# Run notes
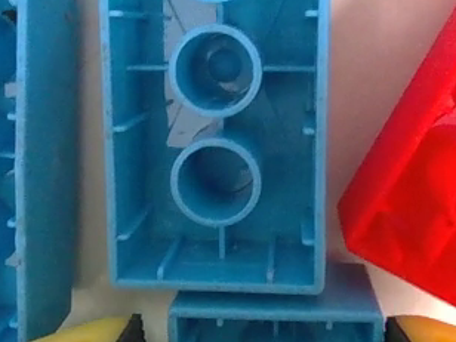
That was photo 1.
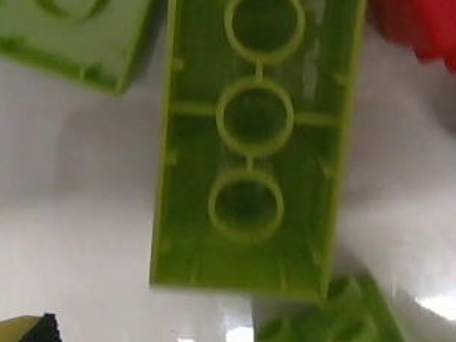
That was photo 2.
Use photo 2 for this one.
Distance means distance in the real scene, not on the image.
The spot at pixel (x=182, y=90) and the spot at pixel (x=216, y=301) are 2 inches apart.
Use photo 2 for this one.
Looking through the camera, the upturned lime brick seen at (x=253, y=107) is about 4 inches away.
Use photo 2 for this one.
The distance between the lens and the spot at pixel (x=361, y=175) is 5 inches.
